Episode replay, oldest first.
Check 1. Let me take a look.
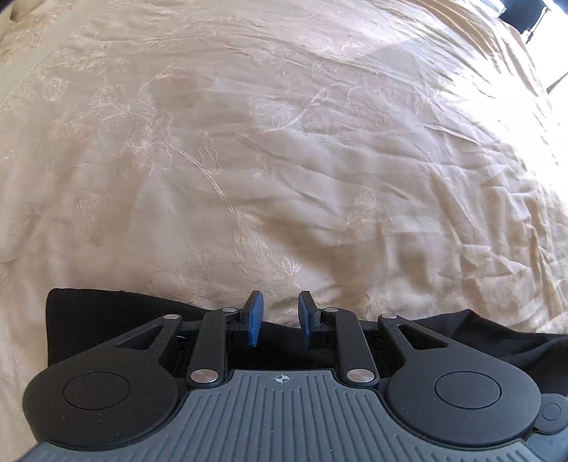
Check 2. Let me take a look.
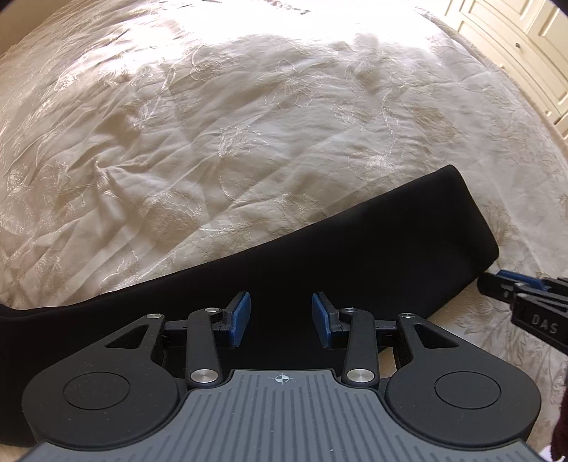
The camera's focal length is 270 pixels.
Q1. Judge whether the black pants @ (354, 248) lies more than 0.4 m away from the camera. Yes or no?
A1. No

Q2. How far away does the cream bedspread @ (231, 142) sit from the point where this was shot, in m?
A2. 0.229

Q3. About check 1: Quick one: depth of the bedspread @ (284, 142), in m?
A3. 0.240

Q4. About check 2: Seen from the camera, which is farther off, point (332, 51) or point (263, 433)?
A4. point (332, 51)

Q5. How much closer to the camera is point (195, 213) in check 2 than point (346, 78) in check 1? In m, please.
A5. 0.087

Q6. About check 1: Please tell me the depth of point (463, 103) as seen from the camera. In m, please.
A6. 0.326

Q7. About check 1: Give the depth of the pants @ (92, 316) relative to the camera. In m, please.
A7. 0.154

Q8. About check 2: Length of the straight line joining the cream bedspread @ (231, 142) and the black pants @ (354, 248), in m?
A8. 0.144

